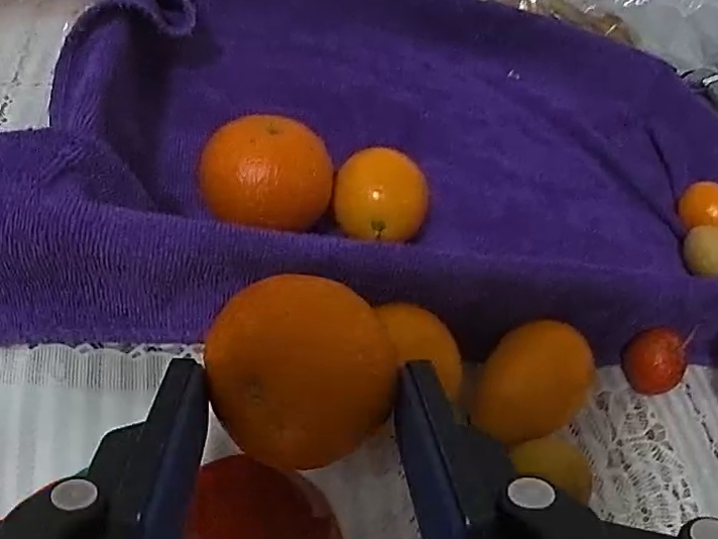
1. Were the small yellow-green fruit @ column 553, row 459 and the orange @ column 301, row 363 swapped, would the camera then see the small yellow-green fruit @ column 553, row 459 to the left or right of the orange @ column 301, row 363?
Left.
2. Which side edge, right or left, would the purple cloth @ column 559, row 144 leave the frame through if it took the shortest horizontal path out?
Right.
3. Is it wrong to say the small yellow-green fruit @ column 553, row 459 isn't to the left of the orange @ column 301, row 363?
No.
